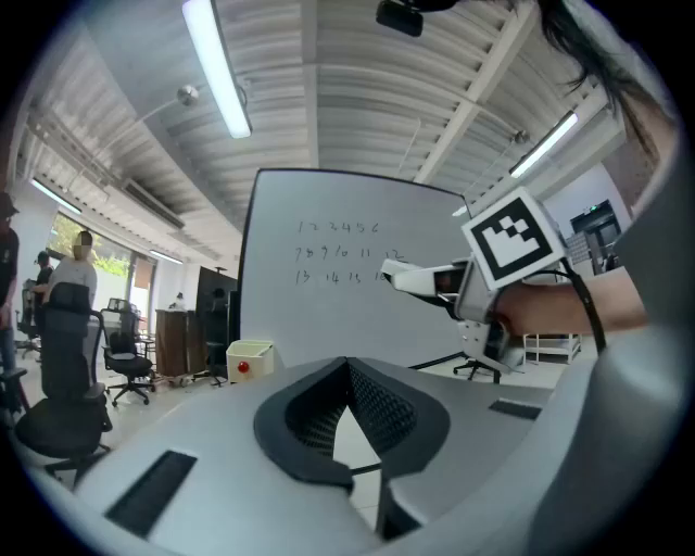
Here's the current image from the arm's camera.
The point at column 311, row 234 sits 59.3cm from the camera.
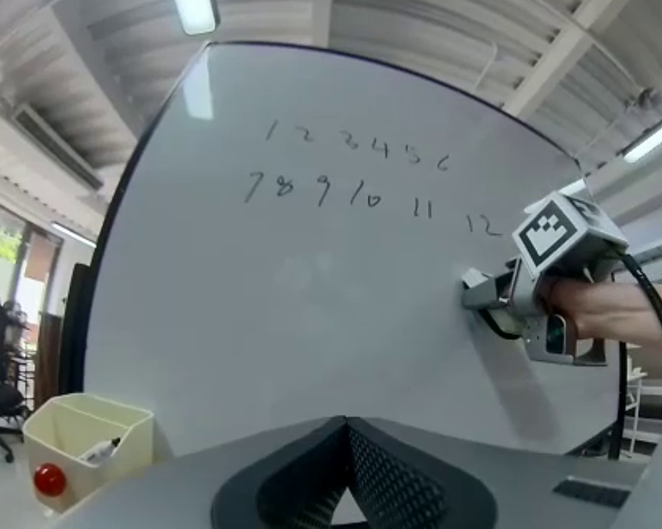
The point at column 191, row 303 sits 25.8cm from the camera.
